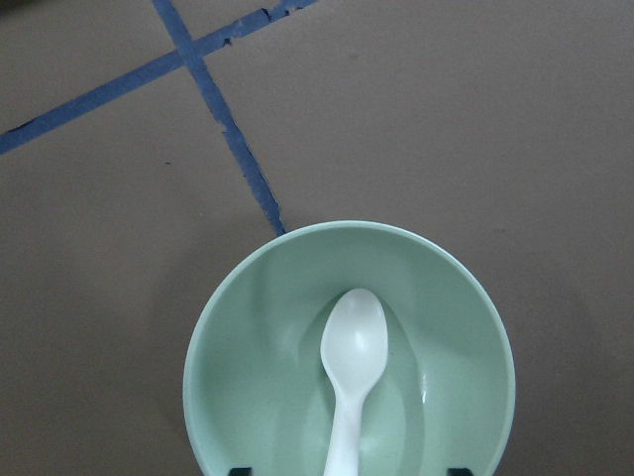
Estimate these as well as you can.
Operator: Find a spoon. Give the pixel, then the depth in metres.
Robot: 354,342, 0.229m
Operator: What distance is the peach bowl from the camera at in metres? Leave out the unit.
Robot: not in view
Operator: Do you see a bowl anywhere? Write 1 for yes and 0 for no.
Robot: 1
